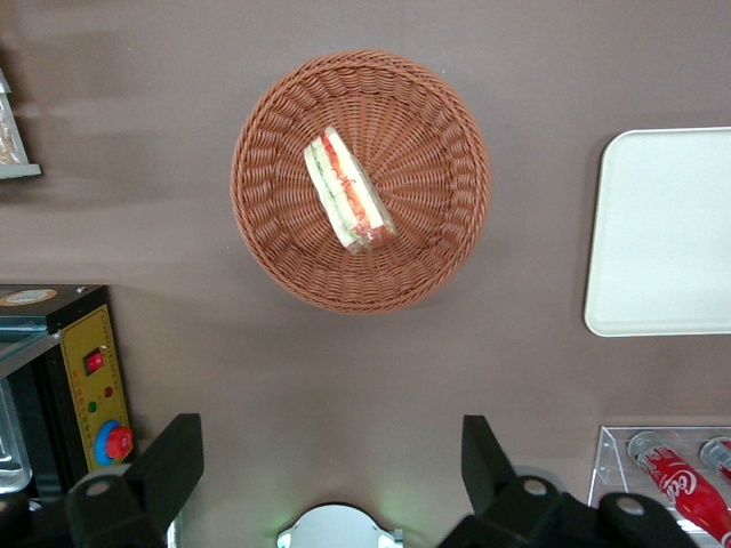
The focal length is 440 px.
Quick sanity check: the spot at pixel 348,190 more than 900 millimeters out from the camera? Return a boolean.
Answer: False
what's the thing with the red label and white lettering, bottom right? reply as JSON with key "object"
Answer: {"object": "Coca-Cola bottle"}
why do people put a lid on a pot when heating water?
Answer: It keeps the heat in so the water boils faster.
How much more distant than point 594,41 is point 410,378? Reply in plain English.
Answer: Around 130 millimeters deeper.
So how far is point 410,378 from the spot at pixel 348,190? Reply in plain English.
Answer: Best guess: 300 millimeters.
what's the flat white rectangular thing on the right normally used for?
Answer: carrying or serving food
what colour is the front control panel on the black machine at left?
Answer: The control panel is yellow.
